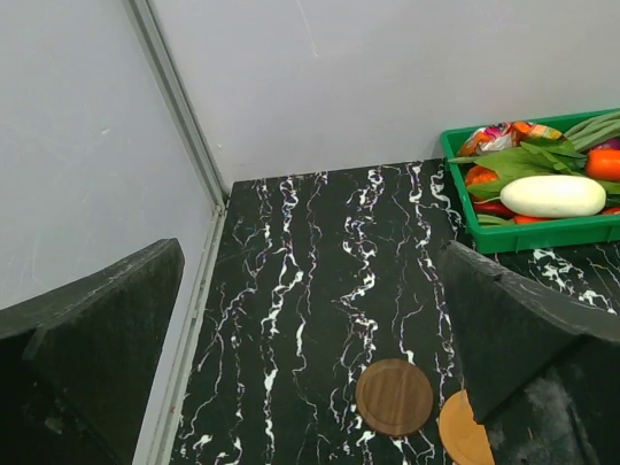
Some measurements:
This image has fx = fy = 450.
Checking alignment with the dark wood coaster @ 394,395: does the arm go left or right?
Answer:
Confirmed: right.
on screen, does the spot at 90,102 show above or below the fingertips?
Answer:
In the picture, the spot at 90,102 is above the fingertips.
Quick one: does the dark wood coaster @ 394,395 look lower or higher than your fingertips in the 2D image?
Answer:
The dark wood coaster @ 394,395 is lower in the 2D image.
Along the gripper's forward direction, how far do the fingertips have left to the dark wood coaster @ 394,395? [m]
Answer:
Roughly 0.076 m ahead of the tips.
